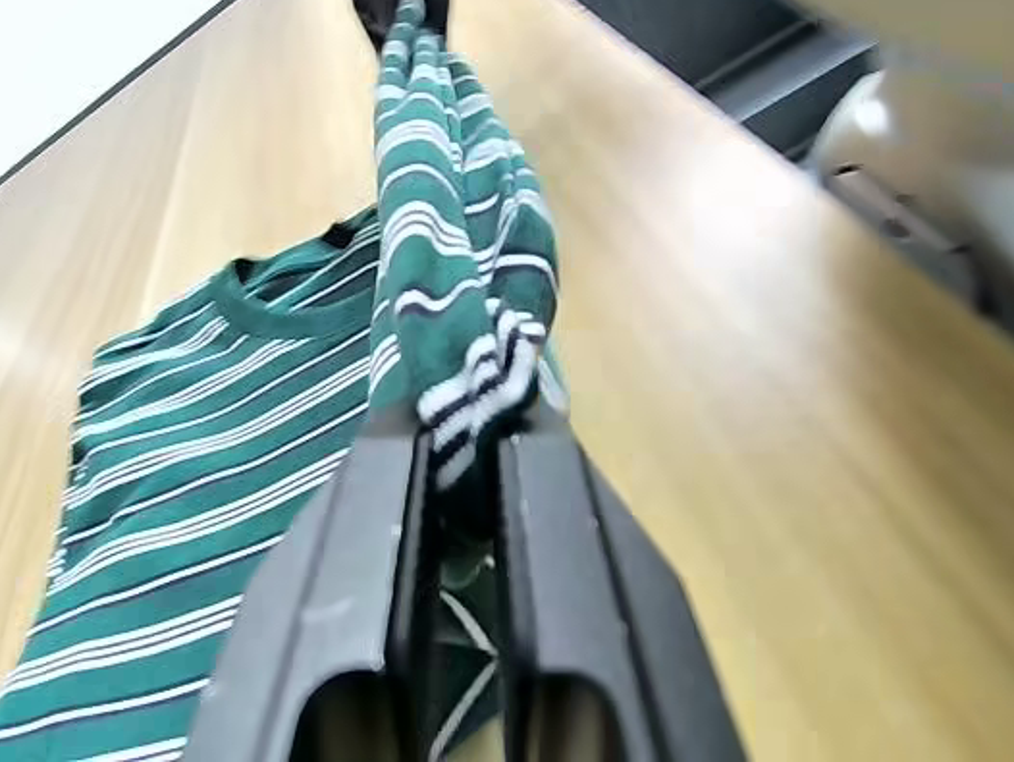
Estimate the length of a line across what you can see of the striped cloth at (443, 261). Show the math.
Physical size ≈ 3.5 cm
Endpoints: (380, 261), (556, 261)
Apparent size = 556 − 380 = 176 px
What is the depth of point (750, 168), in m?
0.192
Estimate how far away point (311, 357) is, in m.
0.235
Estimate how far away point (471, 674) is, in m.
0.131
